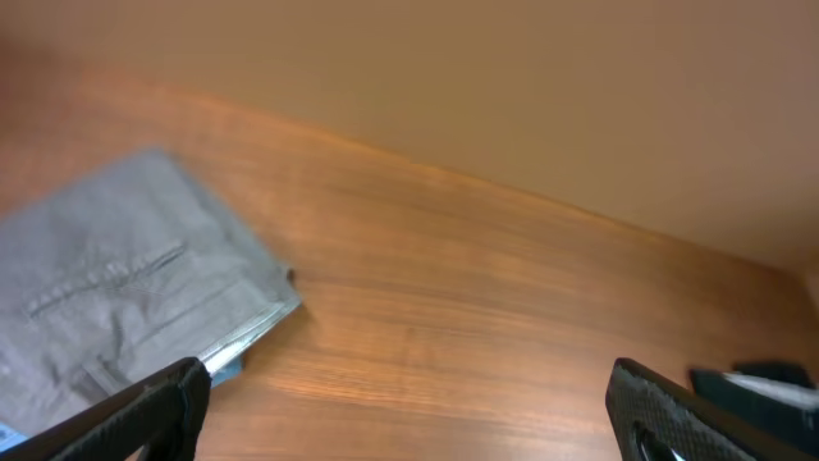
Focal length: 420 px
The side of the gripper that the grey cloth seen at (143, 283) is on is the left.
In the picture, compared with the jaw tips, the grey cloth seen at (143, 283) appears higher.
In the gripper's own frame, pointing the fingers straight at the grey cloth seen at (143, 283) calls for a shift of 24.1 cm left and 13.5 cm down.
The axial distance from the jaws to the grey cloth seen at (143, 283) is 24.4 cm.
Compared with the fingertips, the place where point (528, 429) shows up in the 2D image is lower.
